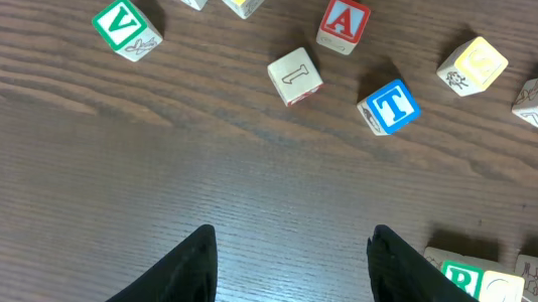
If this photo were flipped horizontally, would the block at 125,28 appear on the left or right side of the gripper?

Right.

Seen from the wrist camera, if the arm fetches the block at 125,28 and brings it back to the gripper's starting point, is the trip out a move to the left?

Yes.

